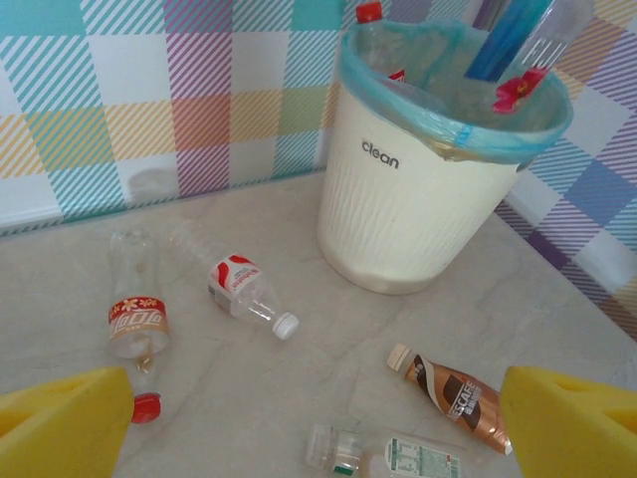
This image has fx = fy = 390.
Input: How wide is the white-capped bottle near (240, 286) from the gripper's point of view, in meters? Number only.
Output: 0.06
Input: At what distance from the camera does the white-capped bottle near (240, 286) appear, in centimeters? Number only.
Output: 48
